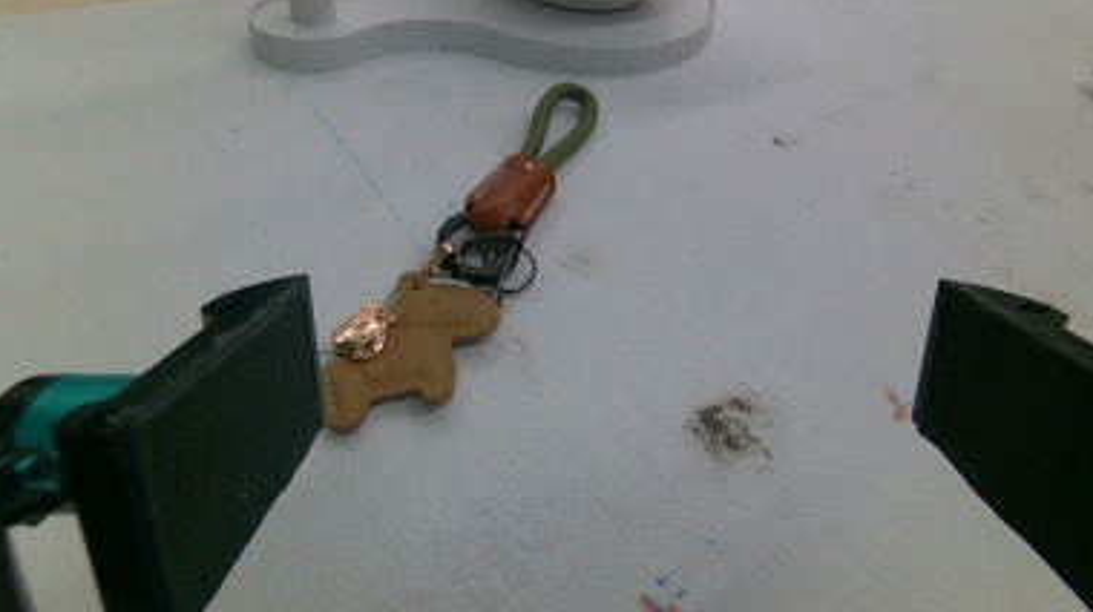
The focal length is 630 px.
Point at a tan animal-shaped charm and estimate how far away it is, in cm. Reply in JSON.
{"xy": [447, 314], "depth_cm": 18.7}
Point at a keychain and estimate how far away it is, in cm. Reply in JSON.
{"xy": [395, 340], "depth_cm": 18.0}
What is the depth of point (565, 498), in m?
0.159
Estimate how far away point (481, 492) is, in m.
0.157
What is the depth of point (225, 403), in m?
0.070
